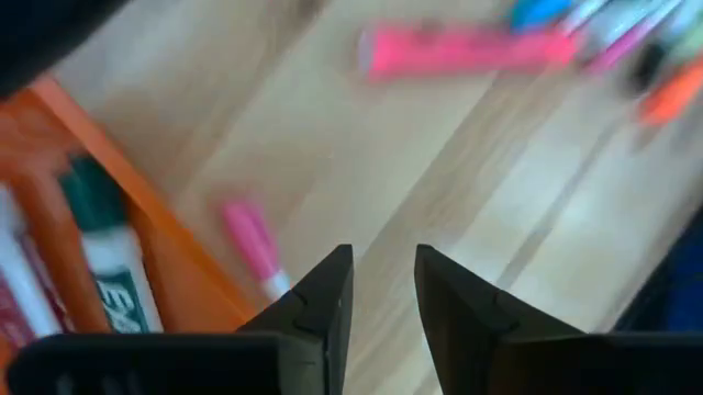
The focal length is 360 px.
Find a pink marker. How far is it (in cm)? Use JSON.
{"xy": [249, 234], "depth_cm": 14.6}
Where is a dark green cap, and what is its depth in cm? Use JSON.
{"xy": [89, 185], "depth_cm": 12.0}
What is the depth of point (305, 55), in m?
0.143
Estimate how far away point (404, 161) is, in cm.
17.3
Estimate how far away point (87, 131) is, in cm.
11.7
